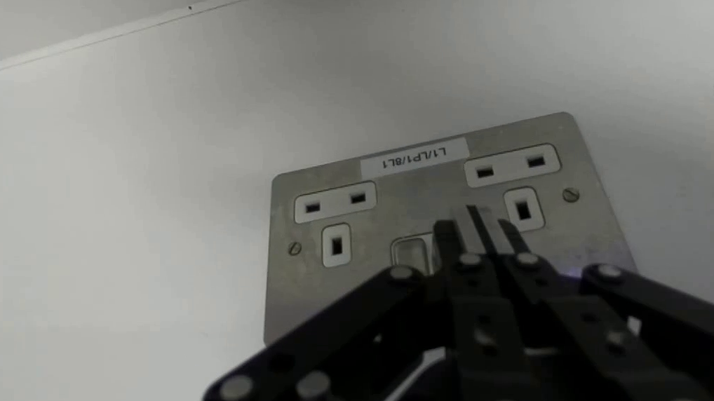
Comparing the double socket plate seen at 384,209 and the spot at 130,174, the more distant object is the spot at 130,174.
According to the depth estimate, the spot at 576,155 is 8 in from the camera.
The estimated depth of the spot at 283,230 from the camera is 9 in.
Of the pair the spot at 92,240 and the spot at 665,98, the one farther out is the spot at 92,240.
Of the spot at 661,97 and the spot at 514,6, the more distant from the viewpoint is the spot at 514,6.
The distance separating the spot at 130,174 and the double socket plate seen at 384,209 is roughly 6 in.
